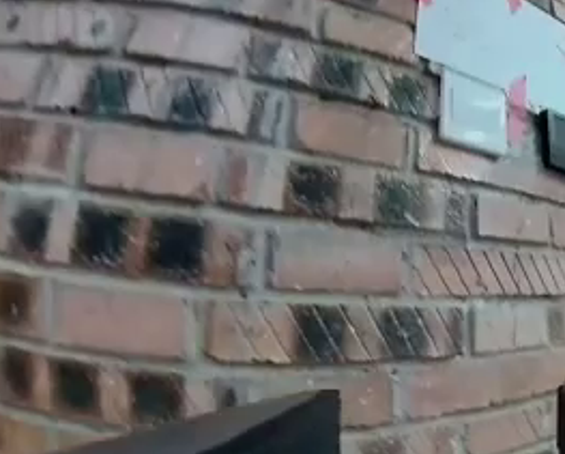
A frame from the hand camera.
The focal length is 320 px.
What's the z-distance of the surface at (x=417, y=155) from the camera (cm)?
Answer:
30.2 cm
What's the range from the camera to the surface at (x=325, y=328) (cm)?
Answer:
27.4 cm
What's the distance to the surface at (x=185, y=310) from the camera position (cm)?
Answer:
27.4 cm
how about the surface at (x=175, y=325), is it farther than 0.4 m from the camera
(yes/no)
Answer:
No
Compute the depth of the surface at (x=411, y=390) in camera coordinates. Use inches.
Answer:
10.4 in
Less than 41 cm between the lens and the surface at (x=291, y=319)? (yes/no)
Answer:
Yes
